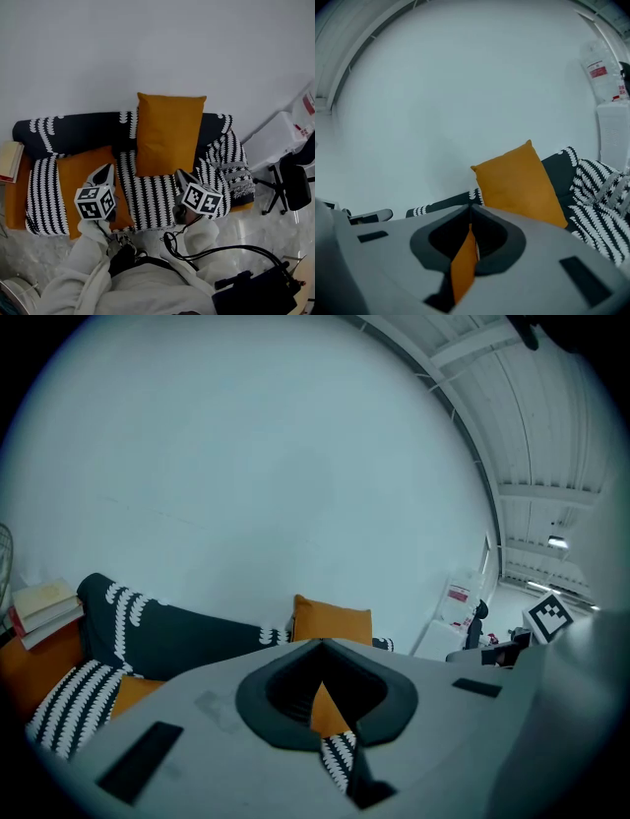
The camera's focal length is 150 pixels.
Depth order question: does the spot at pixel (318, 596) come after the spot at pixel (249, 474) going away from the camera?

yes

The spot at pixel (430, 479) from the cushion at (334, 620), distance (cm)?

101.4

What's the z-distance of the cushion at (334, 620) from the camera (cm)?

53.2

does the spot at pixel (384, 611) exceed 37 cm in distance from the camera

yes

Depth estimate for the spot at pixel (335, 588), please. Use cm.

60.7

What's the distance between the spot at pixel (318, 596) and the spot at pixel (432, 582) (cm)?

88.5

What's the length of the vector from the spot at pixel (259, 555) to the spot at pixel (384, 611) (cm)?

68.8

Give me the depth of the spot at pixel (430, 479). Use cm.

72.2

